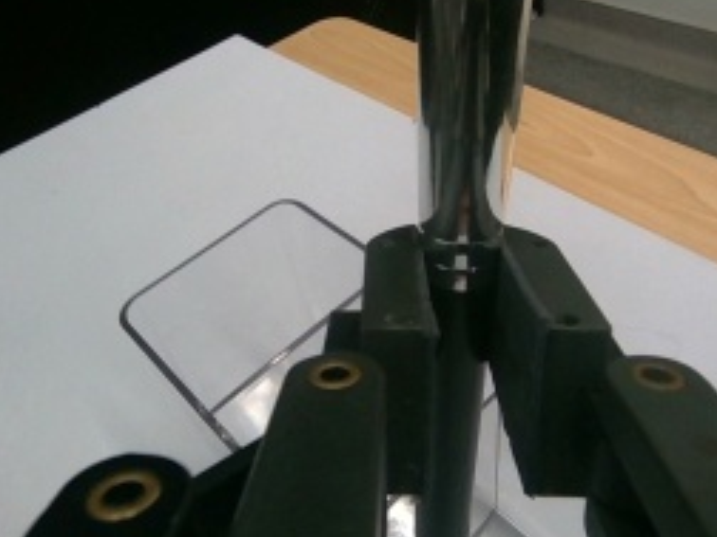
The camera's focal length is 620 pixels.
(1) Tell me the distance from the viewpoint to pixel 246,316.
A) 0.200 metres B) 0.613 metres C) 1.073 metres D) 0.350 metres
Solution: A) 0.200 metres
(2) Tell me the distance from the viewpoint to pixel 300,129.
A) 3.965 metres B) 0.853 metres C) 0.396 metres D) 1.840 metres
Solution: C) 0.396 metres
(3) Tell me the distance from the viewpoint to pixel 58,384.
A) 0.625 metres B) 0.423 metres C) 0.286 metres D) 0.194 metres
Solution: C) 0.286 metres
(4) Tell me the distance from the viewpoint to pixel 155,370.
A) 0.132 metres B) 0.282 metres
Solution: B) 0.282 metres
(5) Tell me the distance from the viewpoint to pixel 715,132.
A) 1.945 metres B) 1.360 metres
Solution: B) 1.360 metres
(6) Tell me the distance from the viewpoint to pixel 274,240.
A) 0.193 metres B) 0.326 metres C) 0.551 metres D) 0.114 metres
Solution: A) 0.193 metres
